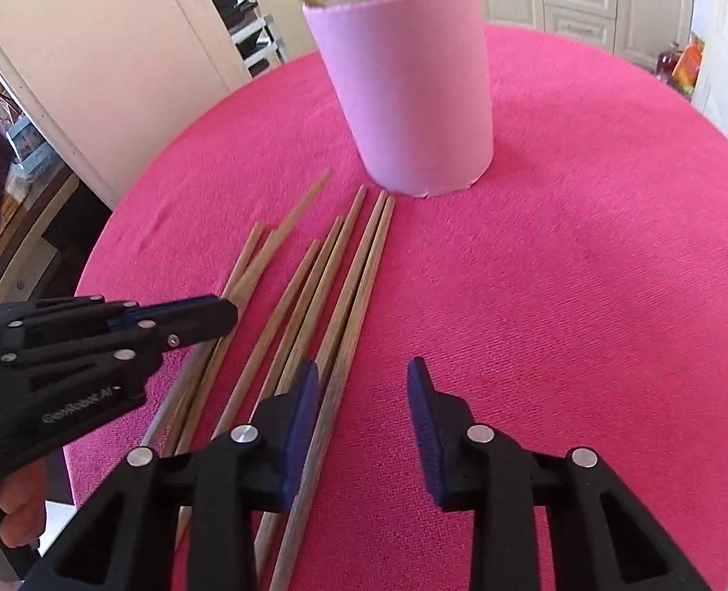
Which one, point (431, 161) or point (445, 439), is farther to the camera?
point (431, 161)

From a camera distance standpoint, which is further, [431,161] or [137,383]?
[431,161]

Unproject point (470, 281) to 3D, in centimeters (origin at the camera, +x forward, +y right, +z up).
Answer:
(16.4, 5.1, 0.6)

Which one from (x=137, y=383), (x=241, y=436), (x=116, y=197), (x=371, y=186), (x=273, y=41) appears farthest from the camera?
(x=273, y=41)

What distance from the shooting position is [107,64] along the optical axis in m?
0.270

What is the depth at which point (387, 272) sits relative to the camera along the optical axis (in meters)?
0.178

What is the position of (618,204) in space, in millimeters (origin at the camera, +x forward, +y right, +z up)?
(157, 145, 50)

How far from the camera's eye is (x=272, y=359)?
167 mm

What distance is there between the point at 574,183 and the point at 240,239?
8.26 inches

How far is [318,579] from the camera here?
0.371 feet

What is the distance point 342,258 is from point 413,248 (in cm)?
3.8

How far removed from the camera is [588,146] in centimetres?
18.1

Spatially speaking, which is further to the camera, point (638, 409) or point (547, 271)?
point (547, 271)

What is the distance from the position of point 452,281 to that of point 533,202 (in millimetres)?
68

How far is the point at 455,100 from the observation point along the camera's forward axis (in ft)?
0.465

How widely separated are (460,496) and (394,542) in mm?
74

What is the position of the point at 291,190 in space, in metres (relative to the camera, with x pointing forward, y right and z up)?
(0.228, -0.049, 0.071)

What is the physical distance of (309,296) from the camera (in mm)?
176

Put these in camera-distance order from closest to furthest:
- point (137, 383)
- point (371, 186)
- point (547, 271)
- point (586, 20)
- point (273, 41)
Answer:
point (137, 383) < point (547, 271) < point (371, 186) < point (273, 41) < point (586, 20)

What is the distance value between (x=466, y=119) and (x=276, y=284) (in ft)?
0.436

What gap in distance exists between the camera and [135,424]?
16.3 centimetres

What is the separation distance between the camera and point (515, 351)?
141mm

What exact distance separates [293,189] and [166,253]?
4.13 inches
